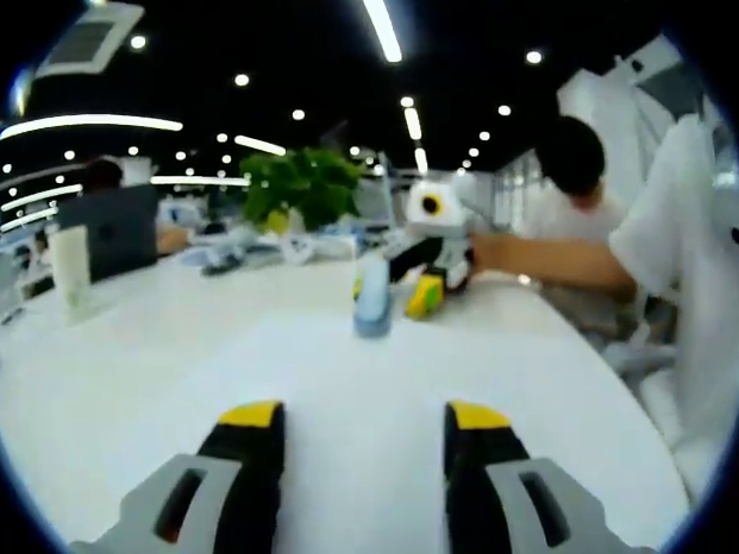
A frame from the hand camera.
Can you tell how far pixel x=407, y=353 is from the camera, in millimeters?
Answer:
180
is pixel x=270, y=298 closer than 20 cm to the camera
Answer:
no
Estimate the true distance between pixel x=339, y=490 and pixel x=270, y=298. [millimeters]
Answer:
253
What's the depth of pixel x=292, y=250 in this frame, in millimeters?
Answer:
493
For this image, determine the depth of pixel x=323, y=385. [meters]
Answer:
0.142
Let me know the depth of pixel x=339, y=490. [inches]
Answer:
2.9
